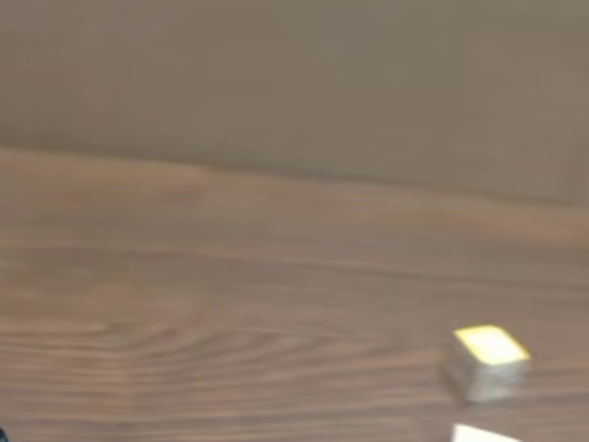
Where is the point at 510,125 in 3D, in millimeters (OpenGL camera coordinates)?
(209, 92, -611)

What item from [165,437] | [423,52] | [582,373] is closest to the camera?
[165,437]

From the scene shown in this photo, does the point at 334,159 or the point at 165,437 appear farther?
the point at 334,159

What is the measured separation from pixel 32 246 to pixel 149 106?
0.19 m

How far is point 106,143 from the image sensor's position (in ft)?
2.05

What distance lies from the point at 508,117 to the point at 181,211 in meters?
0.32

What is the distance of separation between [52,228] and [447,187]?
367 mm

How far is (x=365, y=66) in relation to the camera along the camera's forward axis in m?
0.59

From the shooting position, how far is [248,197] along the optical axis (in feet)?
1.89

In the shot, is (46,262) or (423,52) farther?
(423,52)

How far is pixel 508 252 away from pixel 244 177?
250 millimetres

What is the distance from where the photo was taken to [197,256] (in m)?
0.48

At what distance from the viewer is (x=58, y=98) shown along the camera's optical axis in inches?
23.91

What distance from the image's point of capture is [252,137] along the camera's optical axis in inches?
24.42

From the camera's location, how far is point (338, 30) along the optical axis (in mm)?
574

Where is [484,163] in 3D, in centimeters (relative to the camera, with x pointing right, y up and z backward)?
(18.9, 5.7, -62.8)

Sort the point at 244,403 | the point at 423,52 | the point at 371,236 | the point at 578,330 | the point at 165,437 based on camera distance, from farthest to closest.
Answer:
the point at 423,52 > the point at 371,236 > the point at 578,330 > the point at 244,403 > the point at 165,437

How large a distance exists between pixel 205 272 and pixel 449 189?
0.29m

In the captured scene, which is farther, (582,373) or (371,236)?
(371,236)

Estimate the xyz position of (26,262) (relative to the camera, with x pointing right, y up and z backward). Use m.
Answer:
(-0.181, -0.029, -0.451)

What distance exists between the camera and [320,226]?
53.9 centimetres

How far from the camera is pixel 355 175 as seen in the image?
0.64 meters

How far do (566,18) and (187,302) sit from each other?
0.42 meters
